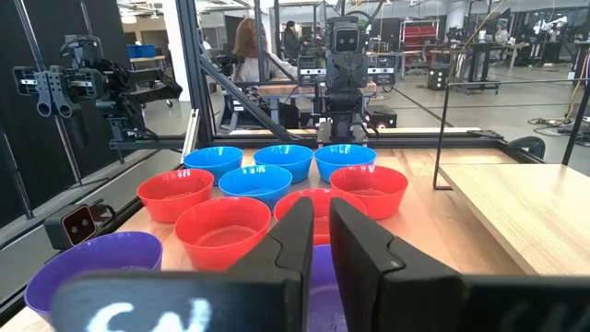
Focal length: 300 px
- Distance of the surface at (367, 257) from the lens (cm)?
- 6.6 centimetres.
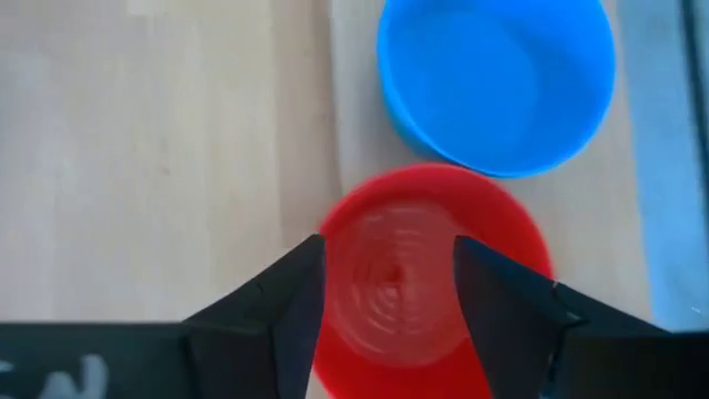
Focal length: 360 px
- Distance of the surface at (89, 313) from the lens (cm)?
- 23.1 centimetres.
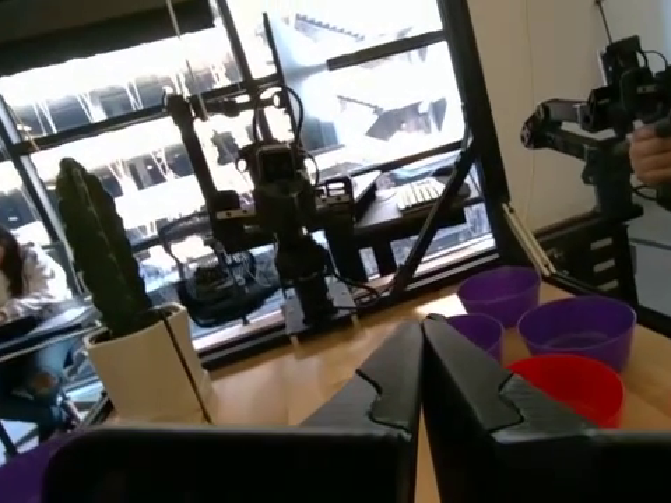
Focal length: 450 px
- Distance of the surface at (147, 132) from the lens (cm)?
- 298.5 centimetres.
